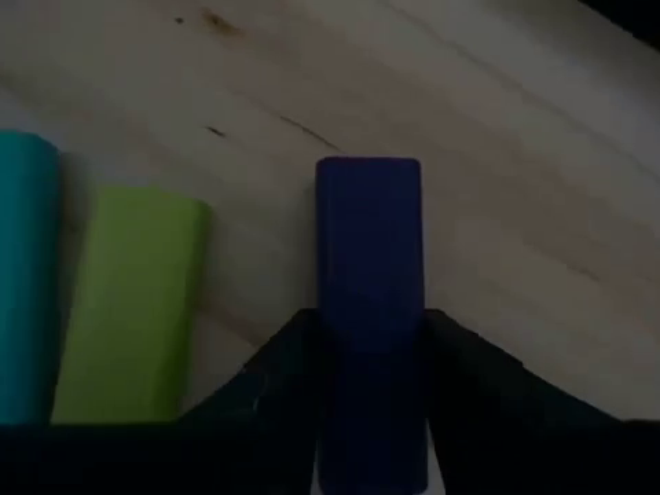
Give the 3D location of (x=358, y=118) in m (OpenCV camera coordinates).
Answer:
(0.008, -0.036, 0.126)

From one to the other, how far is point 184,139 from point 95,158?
0.077 feet

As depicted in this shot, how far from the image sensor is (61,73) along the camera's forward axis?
0.386ft

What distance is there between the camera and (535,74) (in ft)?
0.438

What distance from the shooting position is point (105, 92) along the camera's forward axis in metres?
0.118

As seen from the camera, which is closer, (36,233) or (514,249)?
(36,233)

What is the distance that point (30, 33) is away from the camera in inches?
4.64

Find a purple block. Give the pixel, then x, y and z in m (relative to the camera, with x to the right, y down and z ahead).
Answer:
[366,261], at (0.008, 0.003, 0.103)

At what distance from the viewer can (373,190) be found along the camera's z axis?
0.336ft

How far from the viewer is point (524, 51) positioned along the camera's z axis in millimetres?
134

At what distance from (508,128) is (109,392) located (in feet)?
0.411

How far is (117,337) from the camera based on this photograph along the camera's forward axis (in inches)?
3.90

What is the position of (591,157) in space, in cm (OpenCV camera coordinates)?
(7.8, -2.7, 13.3)

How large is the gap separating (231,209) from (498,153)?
7.8 cm

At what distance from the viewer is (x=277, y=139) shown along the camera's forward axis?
0.122 metres

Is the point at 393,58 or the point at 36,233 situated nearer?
the point at 36,233

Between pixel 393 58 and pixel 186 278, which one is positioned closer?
pixel 186 278
